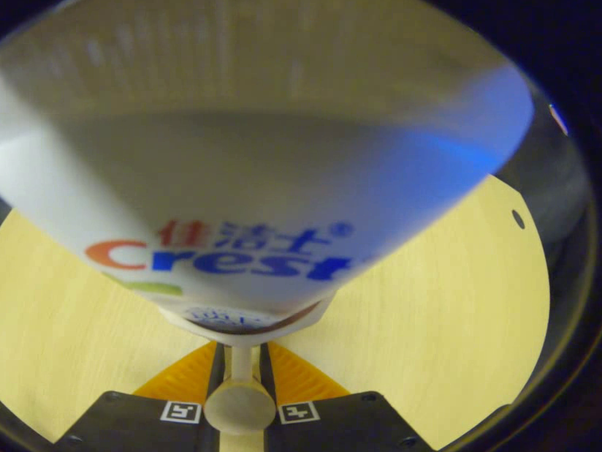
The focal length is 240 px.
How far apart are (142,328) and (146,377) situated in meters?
0.050

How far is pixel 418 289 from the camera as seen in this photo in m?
0.212

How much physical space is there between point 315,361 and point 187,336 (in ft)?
0.349

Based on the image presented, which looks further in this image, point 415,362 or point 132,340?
point 415,362

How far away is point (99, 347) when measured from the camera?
0.117 m

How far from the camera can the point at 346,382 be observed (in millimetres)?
149

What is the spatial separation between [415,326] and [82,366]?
31.8 centimetres

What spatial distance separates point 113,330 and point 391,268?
0.270m

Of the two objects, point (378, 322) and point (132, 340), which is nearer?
point (132, 340)

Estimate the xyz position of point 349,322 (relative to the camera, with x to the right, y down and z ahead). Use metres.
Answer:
(0.046, 0.090, 0.182)

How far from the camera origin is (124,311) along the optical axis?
145mm

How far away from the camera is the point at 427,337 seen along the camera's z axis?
18.3 centimetres

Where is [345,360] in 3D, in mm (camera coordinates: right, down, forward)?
(44, 122, 161)

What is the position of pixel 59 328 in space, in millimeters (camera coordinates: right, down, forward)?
(-226, 113, 109)

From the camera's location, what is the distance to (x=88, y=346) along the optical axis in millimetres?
113

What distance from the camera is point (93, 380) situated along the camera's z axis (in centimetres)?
9.4

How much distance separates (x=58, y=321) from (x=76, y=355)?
47 mm

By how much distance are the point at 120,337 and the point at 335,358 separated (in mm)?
184

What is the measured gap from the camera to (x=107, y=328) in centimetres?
13.0

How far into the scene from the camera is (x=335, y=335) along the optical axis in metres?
0.174

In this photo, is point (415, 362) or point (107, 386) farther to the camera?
point (415, 362)
